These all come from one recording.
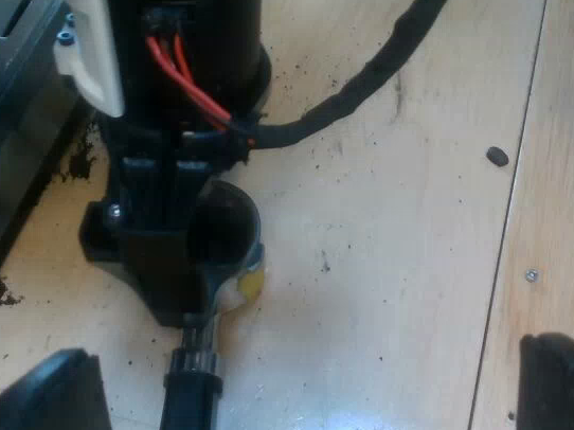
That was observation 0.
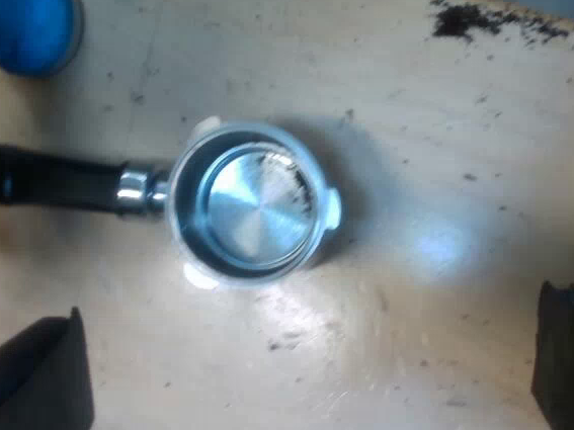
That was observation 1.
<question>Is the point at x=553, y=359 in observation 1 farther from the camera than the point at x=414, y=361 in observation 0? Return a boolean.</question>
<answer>false</answer>
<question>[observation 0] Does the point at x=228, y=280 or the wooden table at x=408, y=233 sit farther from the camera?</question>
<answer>the wooden table at x=408, y=233</answer>
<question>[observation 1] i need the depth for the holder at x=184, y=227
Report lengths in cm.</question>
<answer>roughly 22.3 cm</answer>
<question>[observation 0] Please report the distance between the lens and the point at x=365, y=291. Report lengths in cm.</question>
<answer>roughly 31.5 cm</answer>
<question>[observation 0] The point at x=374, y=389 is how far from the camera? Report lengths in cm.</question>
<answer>roughly 29.1 cm</answer>
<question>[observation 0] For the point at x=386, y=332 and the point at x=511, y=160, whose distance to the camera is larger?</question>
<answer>the point at x=511, y=160</answer>
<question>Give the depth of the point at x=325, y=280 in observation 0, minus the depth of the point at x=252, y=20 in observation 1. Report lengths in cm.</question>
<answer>6.0 cm</answer>
